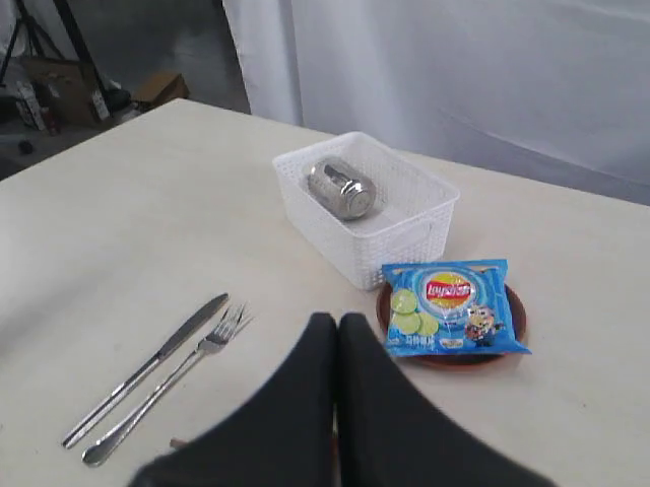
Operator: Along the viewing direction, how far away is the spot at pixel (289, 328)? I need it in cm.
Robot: The depth is 54.3 cm.
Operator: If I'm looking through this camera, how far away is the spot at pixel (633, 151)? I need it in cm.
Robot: 88.2 cm, roughly.
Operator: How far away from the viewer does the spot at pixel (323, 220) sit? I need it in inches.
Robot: Roughly 22.6 in.
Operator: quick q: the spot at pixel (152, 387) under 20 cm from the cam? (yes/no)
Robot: no
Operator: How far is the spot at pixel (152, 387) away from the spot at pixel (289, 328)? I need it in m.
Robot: Straight line: 0.147 m.
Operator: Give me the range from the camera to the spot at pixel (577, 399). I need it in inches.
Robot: Its depth is about 17.8 in.
